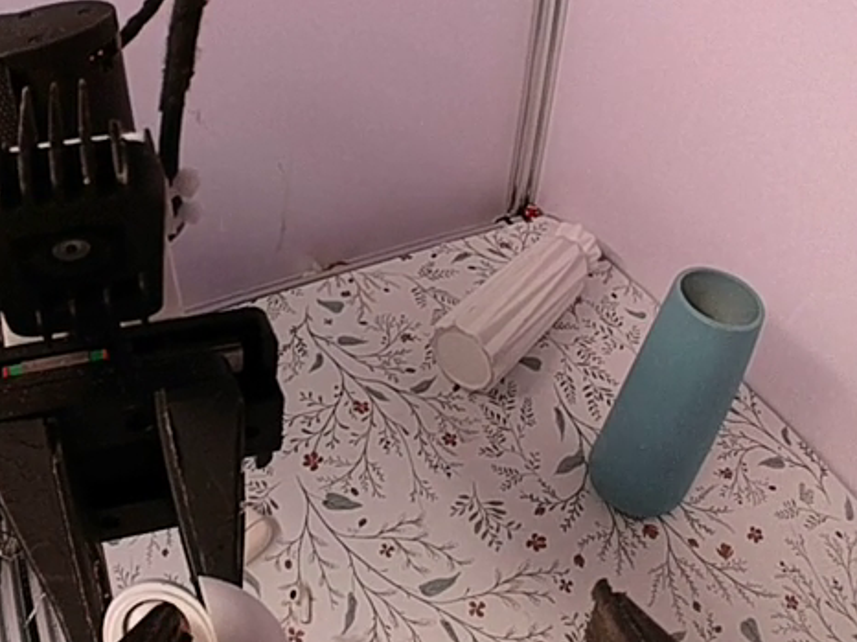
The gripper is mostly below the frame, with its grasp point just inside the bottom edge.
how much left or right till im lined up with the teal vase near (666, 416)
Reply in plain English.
The lateral move that lines the hand up with the teal vase near (666, 416) is 210 mm to the right.

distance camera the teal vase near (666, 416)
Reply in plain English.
The camera sees the teal vase near (666, 416) at a depth of 426 mm.

